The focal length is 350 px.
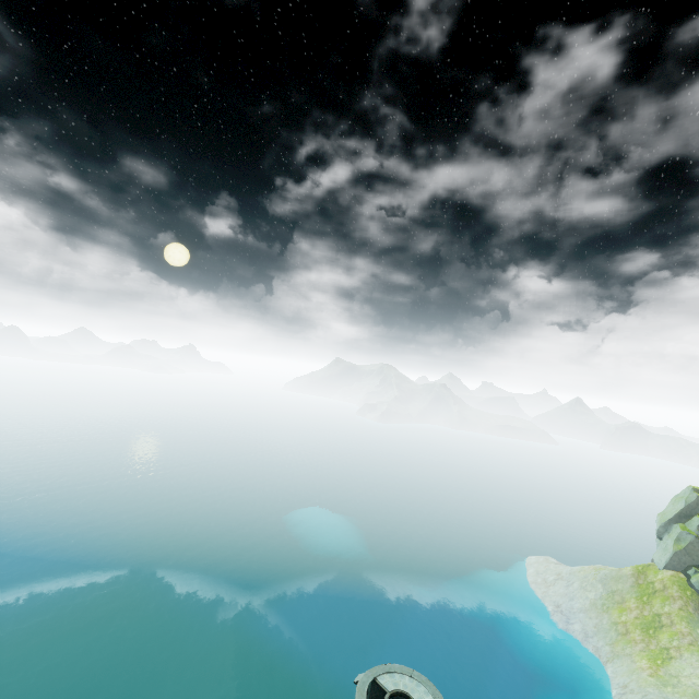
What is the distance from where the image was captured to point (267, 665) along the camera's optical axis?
2234 inches

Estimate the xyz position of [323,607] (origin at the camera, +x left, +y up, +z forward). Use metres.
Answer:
(5.17, -52.06, 70.44)

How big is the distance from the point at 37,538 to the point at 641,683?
110 m

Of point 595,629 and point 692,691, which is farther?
point 595,629

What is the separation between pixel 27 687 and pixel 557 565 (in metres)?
93.9

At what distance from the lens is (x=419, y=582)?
75812mm

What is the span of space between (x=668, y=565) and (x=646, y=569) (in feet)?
11.7

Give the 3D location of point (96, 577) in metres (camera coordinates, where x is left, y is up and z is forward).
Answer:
(48.61, -43.78, 67.19)

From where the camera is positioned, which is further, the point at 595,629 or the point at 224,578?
the point at 224,578

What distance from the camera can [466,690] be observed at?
53.2 m

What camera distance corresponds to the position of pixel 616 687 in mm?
47844

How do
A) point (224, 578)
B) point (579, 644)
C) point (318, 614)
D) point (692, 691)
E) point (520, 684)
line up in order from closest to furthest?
1. point (692, 691)
2. point (520, 684)
3. point (579, 644)
4. point (318, 614)
5. point (224, 578)

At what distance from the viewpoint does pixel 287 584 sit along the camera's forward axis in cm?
7512

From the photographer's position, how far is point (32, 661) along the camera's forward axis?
2056 inches

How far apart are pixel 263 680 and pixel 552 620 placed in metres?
49.5

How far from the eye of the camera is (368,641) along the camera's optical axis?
60938 mm

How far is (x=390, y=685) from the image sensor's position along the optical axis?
27.3m

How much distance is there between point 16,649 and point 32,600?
408 inches

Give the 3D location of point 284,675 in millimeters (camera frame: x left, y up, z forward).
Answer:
(10075, -50547, 54188)

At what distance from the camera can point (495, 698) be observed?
2018 inches

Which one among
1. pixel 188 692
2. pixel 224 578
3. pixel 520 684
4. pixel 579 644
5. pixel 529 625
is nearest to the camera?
pixel 188 692

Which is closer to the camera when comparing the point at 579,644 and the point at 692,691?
the point at 692,691

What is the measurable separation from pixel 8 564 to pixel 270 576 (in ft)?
168
